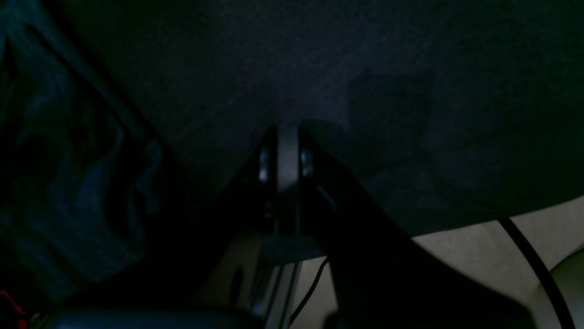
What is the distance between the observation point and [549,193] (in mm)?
133

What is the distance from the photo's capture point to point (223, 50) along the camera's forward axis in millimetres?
124

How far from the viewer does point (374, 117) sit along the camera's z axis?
0.13 m

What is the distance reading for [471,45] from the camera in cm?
10.8

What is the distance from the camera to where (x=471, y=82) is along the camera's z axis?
4.52 inches

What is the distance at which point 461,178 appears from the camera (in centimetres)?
13.8

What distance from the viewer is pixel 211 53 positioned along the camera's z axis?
126 millimetres

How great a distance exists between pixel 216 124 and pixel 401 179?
112 mm

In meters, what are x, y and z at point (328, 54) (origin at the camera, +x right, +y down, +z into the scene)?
(0.017, -0.052, 0.119)

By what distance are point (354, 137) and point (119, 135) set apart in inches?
5.40

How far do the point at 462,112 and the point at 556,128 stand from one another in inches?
1.76

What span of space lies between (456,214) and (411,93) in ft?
0.27

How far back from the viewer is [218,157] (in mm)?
156

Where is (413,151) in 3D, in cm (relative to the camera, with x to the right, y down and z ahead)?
(6.5, -0.7, 13.5)

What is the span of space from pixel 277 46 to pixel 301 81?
0.02 meters

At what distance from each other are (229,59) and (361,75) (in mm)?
66

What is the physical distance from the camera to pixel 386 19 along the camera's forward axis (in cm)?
10.8

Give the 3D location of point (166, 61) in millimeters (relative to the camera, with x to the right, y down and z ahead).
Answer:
(-67, -54, 131)
